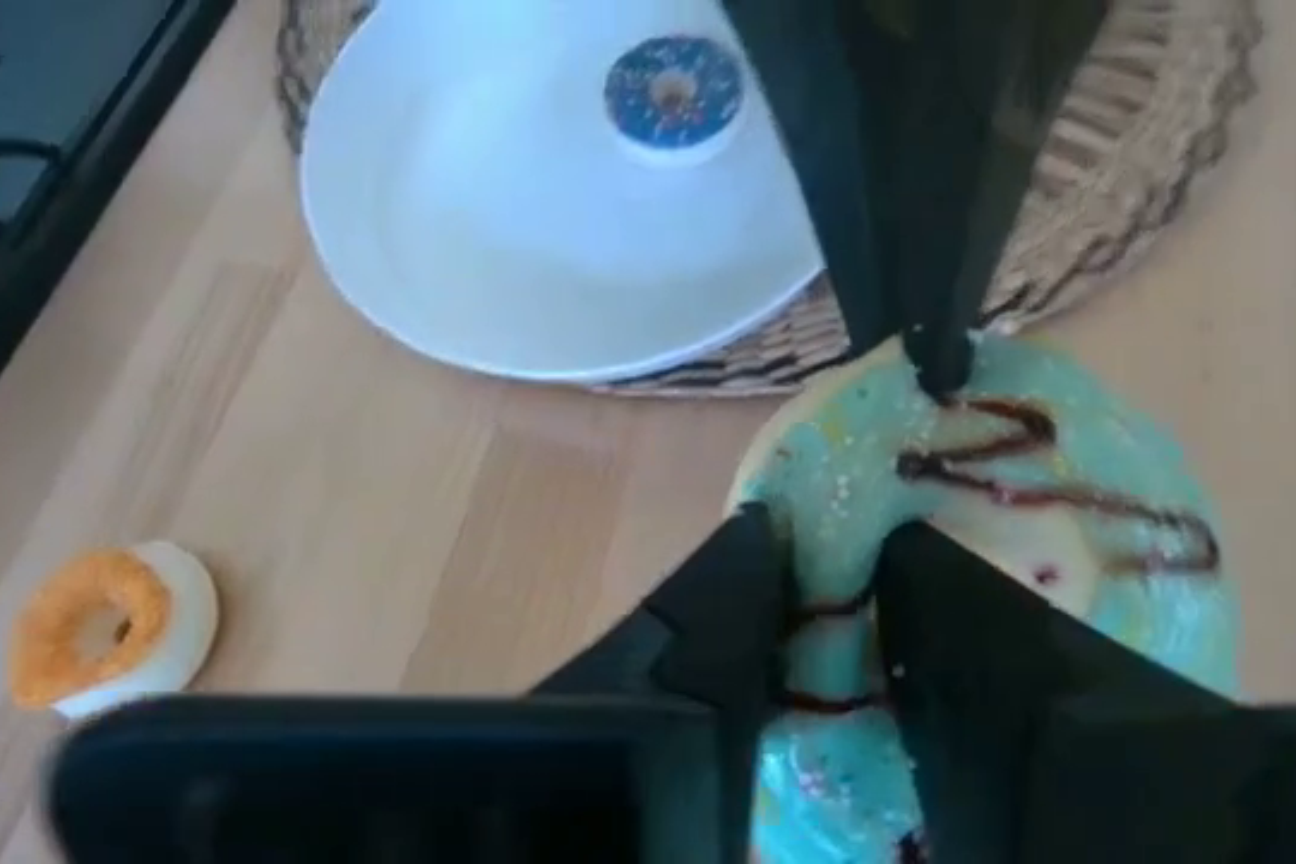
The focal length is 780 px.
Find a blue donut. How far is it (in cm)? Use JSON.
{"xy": [675, 80], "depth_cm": 26.1}
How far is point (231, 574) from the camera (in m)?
0.24
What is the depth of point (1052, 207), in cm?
25.5
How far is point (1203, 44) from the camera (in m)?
0.27
